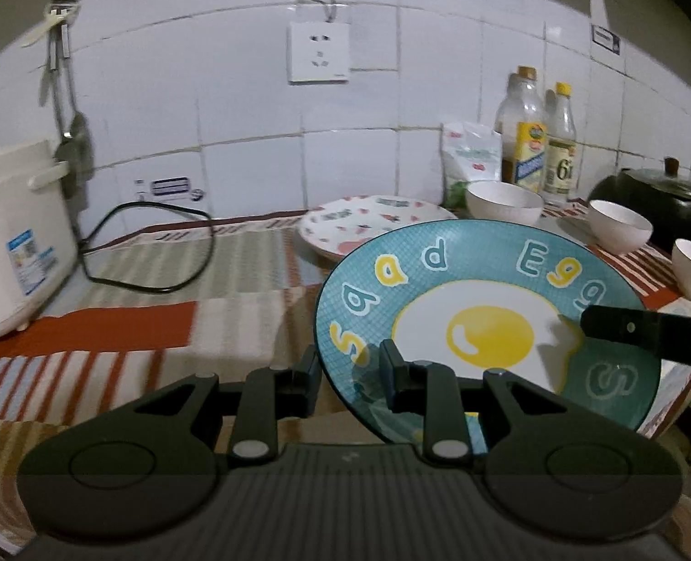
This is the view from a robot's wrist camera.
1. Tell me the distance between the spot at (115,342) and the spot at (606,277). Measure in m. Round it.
Around 0.41 metres
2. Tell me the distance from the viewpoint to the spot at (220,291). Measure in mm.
Around 350 millimetres
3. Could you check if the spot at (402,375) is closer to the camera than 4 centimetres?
No
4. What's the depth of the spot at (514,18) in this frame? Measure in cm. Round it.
Around 41 centimetres
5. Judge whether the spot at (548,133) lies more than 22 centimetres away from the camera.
Yes
